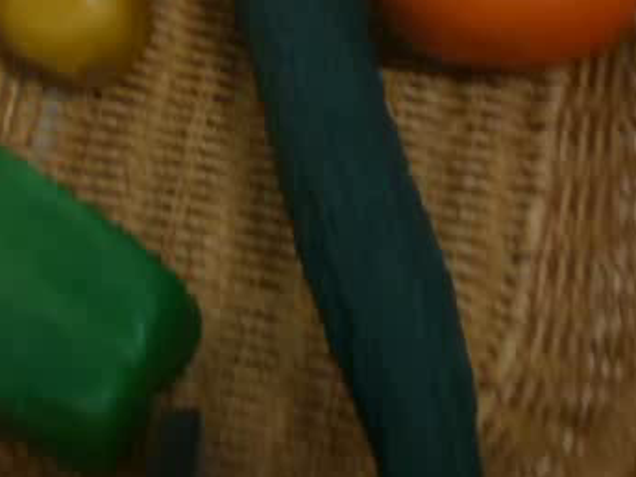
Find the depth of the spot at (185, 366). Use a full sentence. The distance between the lens and the spot at (185, 366) is 13 inches.
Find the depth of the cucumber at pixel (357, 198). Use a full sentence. The distance between the lens and the cucumber at pixel (357, 198) is 11 inches.
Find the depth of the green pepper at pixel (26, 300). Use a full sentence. The distance between the lens and the green pepper at pixel (26, 300) is 11 inches.
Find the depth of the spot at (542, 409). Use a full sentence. The distance between the lens and the spot at (542, 409) is 12 inches.
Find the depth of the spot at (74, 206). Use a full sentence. The distance between the lens and the spot at (74, 206) is 11 inches.
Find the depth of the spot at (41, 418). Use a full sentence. The distance between the lens and the spot at (41, 418) is 11 inches.
